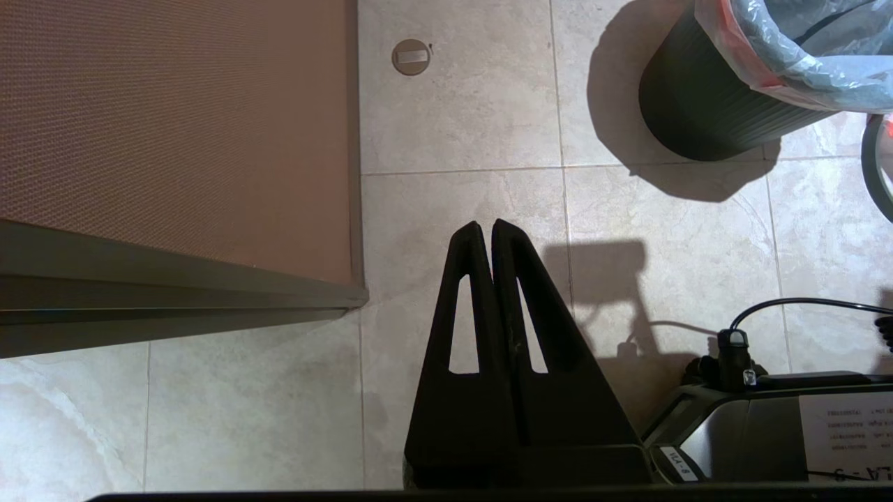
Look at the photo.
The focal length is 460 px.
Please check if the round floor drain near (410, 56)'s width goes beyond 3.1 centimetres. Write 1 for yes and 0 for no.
1

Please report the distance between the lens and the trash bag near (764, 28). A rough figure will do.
Relative to the camera, the trash bag near (764, 28) sits at a depth of 40 centimetres.

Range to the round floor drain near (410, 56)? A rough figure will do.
Seen from the camera, the round floor drain near (410, 56) lies at a depth of 71 centimetres.

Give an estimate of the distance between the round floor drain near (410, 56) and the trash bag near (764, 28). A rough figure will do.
The actual distance between the round floor drain near (410, 56) and the trash bag near (764, 28) is close to 47 centimetres.

